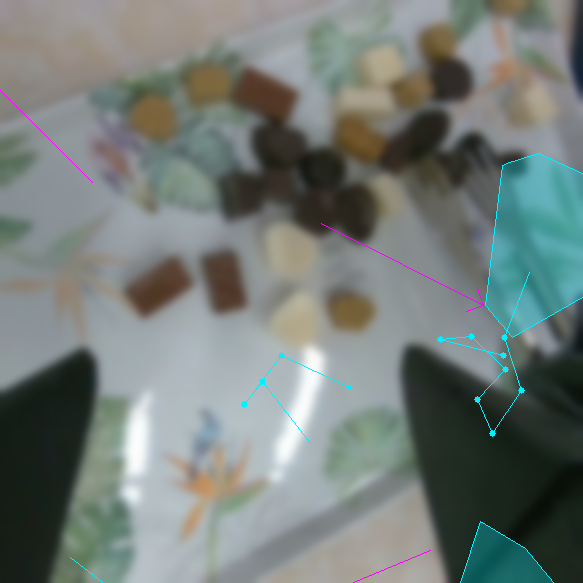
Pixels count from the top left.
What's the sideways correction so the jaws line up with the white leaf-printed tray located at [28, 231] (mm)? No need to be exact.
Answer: left 125
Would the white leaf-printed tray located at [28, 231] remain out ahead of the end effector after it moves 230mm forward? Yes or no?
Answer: No.
